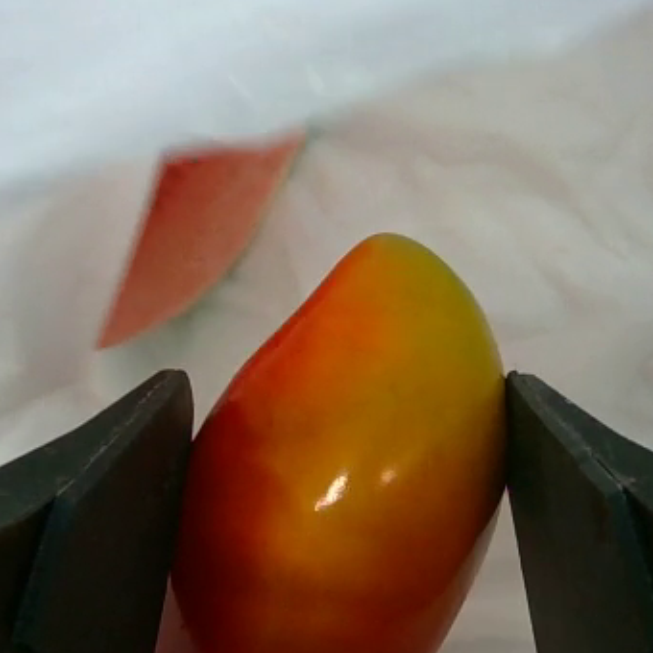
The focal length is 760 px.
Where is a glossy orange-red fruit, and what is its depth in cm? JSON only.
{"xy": [344, 486], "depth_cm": 11.4}
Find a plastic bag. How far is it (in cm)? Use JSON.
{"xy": [644, 70], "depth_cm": 24.0}
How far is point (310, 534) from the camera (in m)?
0.112
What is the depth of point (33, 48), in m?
0.296
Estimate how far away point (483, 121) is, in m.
0.249
